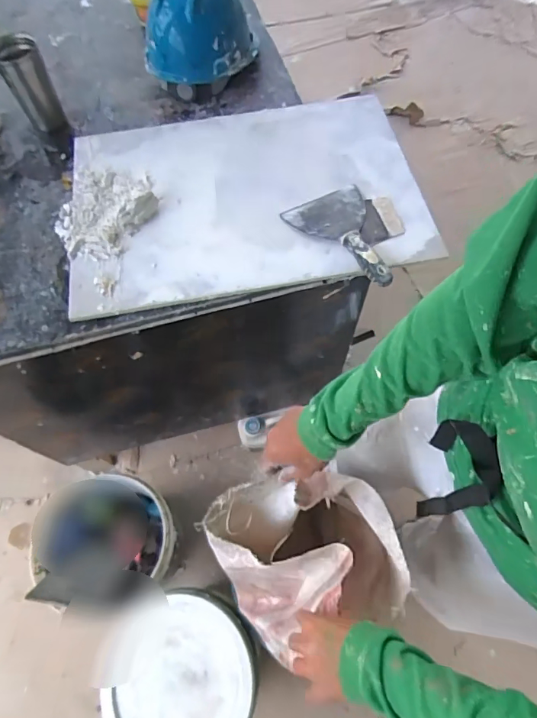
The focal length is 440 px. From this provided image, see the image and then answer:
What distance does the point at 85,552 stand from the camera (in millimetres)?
1057

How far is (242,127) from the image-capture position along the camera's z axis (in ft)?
2.69

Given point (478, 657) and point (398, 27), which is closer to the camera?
point (478, 657)

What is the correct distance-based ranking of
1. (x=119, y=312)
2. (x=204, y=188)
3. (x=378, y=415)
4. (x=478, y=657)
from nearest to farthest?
(x=378, y=415)
(x=119, y=312)
(x=204, y=188)
(x=478, y=657)

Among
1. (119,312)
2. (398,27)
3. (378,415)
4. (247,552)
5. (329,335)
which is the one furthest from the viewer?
(398,27)

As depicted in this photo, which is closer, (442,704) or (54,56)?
(442,704)

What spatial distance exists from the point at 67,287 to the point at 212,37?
53.0cm

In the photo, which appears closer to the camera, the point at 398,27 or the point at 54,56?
the point at 54,56

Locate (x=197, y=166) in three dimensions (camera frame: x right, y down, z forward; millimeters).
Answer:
(-127, -345, 776)

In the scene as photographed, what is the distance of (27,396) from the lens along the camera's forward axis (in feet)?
2.55

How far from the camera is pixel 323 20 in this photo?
229.5cm

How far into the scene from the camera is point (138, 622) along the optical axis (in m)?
0.89

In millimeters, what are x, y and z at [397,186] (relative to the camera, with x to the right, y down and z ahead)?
(220, -297, 753)

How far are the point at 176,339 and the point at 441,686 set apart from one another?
55.9 centimetres

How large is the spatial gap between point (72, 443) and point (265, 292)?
649 millimetres

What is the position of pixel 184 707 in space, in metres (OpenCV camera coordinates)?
(-0.163, 0.666, 0.854)

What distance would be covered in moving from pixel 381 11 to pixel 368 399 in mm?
2647

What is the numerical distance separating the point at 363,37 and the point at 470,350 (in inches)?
96.35

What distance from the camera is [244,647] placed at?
0.87m

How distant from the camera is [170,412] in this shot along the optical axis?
1027mm

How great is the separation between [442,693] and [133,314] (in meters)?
0.58

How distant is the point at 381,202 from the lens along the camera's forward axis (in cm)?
73.8

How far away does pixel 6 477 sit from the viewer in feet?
4.38
